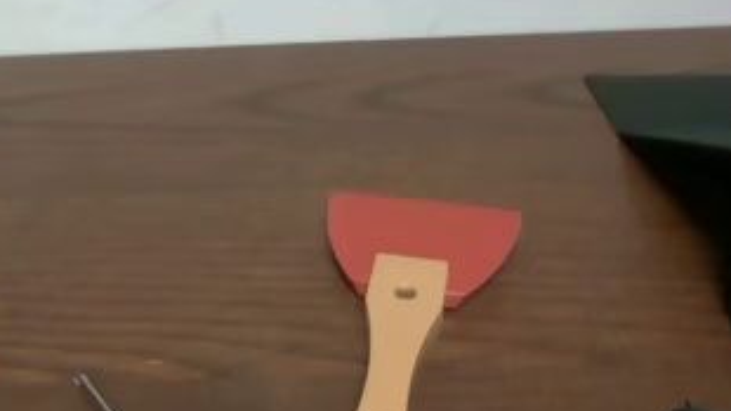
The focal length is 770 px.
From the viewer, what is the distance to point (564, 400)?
317mm

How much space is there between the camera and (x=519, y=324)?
35.3cm

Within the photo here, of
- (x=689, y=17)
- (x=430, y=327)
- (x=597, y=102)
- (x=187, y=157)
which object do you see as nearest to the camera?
(x=430, y=327)

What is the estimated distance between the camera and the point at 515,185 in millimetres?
445

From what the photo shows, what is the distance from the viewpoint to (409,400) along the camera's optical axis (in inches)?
12.35

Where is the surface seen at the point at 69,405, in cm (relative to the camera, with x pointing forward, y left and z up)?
(30.6, 12.2, -8.2)

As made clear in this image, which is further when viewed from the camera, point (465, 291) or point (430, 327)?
point (465, 291)

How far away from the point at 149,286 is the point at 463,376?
0.506 ft

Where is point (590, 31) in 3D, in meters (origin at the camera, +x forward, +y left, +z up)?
(0.624, -0.177, 0.138)

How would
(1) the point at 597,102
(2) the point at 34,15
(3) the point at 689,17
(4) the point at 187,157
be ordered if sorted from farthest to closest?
1. (3) the point at 689,17
2. (2) the point at 34,15
3. (1) the point at 597,102
4. (4) the point at 187,157

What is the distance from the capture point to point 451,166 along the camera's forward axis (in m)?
0.461

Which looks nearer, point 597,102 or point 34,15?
point 597,102

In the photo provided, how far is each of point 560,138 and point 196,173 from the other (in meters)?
0.224

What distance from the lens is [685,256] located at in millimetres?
395

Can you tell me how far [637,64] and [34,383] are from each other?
1.508 ft

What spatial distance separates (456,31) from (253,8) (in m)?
0.162

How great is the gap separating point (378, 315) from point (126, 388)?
4.34 inches

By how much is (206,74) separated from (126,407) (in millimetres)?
315

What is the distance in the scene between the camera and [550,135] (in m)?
0.490

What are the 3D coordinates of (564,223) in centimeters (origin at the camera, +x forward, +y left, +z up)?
(41.6, -10.3, -0.9)

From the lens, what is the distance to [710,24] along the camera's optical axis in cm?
63.0

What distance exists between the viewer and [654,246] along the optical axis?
40.0cm
